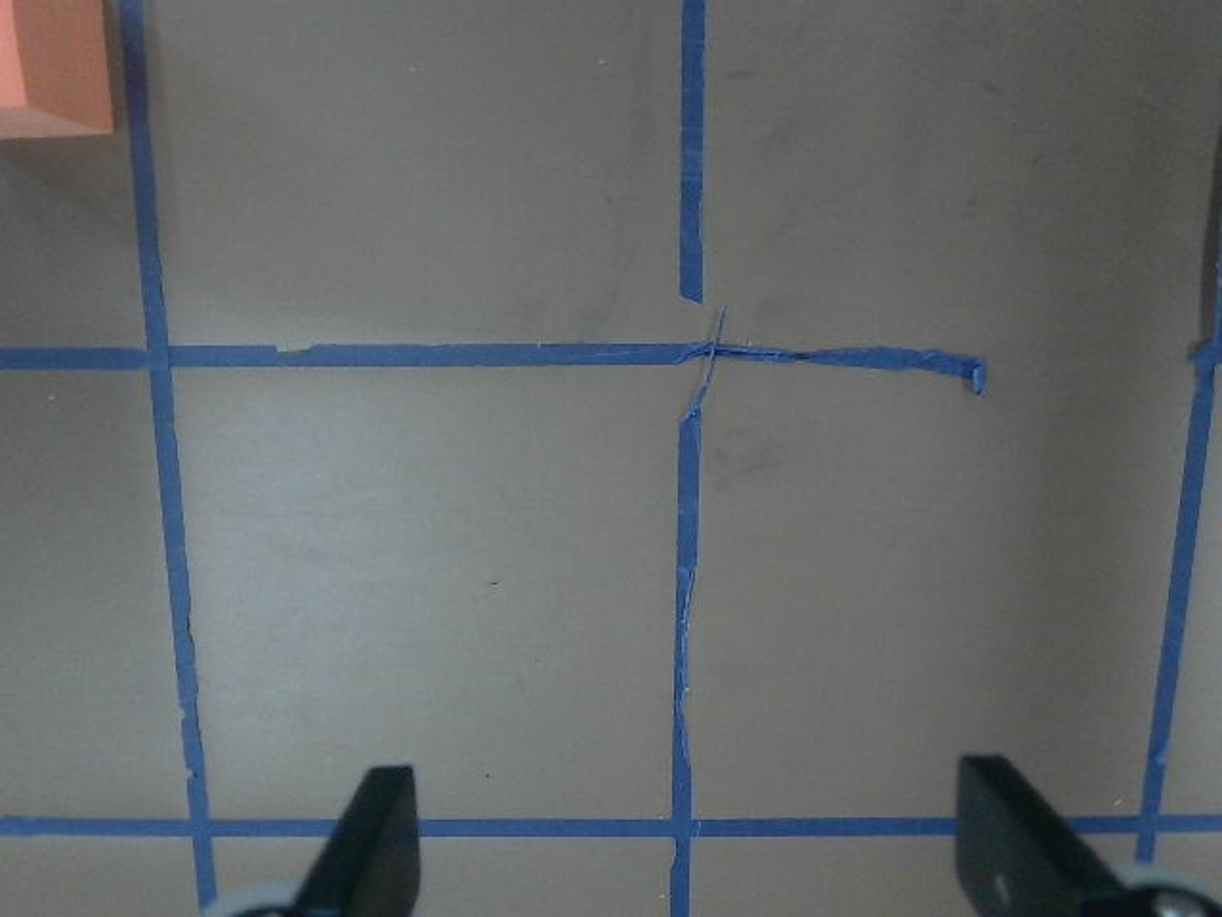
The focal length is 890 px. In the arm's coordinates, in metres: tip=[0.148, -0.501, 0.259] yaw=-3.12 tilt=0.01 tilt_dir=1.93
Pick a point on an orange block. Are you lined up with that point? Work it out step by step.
Orange block: pixel (52, 39)
Going straight down, the gripper lands at: (642, 520)
Gap right in the picture ≈ -0.227 m
Gap up in the picture ≈ 0.206 m
Picture right, in the arm's axes = (cos(yaw), sin(yaw)) = (cos(-3.12), sin(-3.12)) = (-1.000, -0.022)
Picture up, in the arm's axes = (-sin(yaw), cos(yaw)) = (0.022, -1.000)
Move = gap right × picture right + gap up × picture up = -0.227 × (-1.000, -0.022) + 0.206 × (0.022, -1.000) = (0.232, -0.201) m
Goal = tip + move = (0.148, -0.501) + (0.232, -0.201) = (0.380, -0.702) m
Length of the move = √(0.232² + (-0.201)²) = 0.307 m
Lined up (within 0.02 m)? 0.307 ≥ 0.02, so no
